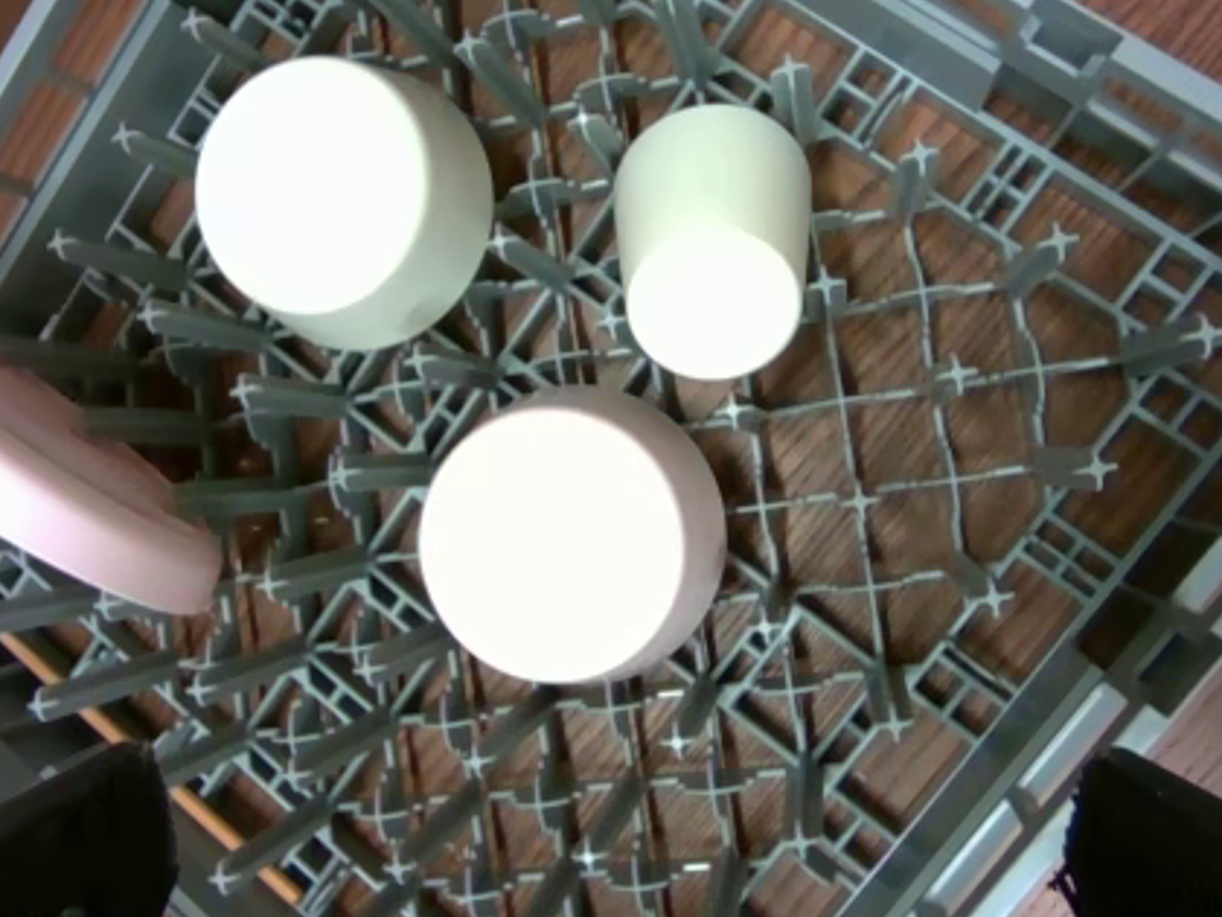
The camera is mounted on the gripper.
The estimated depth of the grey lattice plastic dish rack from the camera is 390 millimeters.
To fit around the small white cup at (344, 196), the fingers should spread 113 millimeters.
